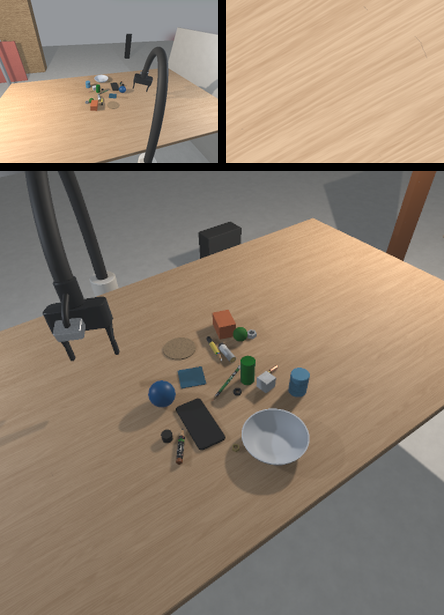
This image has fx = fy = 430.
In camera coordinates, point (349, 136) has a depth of 23 cm.
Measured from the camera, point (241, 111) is 23 cm away.
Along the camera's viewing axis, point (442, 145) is 22 cm out.
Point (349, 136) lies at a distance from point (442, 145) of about 5 cm.
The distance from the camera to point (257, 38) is 22 cm.
